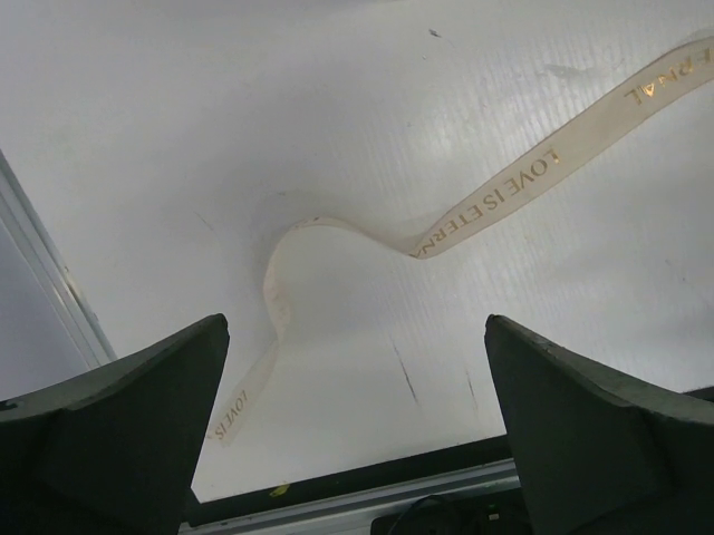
Projected onto the approach axis, the distance from the fingertips to the cream ribbon comes to 15.3 centimetres.
In the photo, the cream ribbon is found to the right of the gripper.
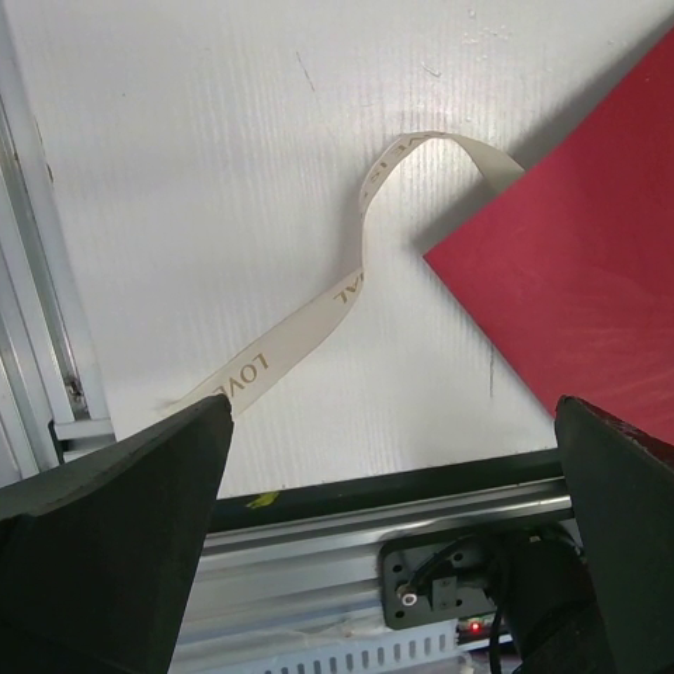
Projected onto the approach axis, the distance from the fingertips to the cream ribbon comes to 9.3 centimetres.
In the photo, the cream ribbon is found to the left of the gripper.
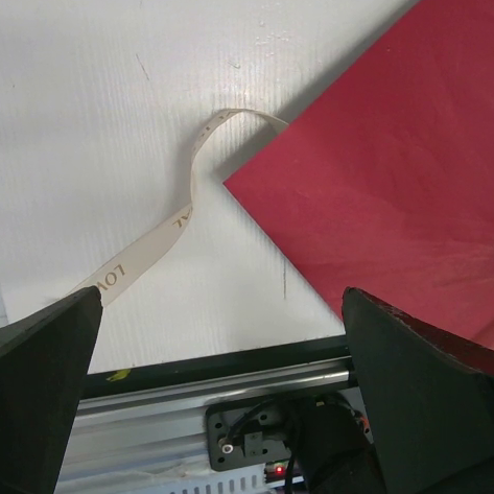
Projected onto the approach axis, the distance from the fingertips to the cream ribbon comes to 9.2 centimetres.
In the photo, the cream ribbon is found to the left of the gripper.
